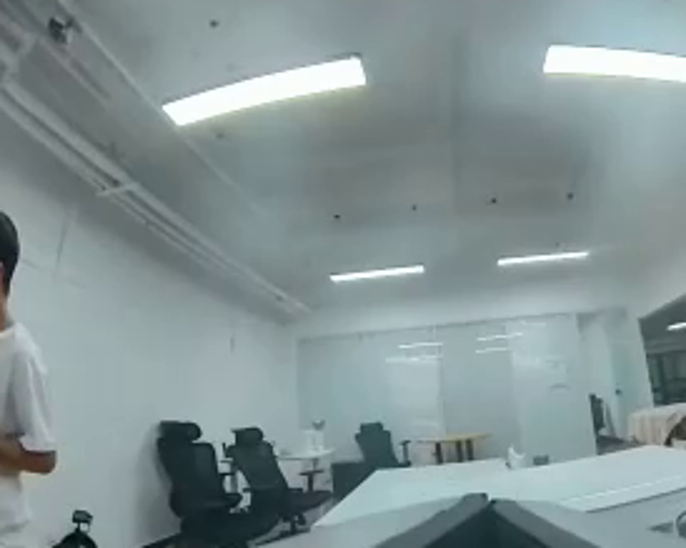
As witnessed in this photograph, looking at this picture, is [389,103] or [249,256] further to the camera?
[249,256]

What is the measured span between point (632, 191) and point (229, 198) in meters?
5.522

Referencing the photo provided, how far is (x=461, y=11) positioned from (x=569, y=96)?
1418 mm

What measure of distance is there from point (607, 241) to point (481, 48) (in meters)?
4.317

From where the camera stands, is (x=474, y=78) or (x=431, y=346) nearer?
(x=474, y=78)

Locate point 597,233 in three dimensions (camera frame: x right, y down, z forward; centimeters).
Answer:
(411.0, -77.6, 528.4)

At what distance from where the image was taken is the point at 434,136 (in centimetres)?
389.3

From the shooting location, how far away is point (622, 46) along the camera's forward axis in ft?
7.730

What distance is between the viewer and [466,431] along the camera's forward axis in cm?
527.0

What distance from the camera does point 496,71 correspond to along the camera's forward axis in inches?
116.98

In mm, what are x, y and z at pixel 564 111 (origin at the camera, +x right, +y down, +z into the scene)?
(2097, -1735, 3235)

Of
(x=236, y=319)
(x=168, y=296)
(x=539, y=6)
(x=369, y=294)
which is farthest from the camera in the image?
(x=369, y=294)

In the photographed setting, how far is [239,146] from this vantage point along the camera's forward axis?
422.9 centimetres

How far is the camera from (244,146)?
4.235m

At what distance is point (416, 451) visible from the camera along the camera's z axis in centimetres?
486.8

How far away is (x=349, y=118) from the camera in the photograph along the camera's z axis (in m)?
3.747

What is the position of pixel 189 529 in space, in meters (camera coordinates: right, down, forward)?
(-1.430, 2.041, 2.883)

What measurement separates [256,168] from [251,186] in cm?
41.3

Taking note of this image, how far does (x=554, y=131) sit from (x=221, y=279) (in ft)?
14.572

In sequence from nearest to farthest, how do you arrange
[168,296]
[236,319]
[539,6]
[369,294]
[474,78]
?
1. [539,6]
2. [474,78]
3. [168,296]
4. [236,319]
5. [369,294]

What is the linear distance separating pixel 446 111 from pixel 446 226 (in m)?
2.629

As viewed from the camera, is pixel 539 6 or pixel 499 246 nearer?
pixel 539 6

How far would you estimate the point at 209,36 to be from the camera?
2.851m
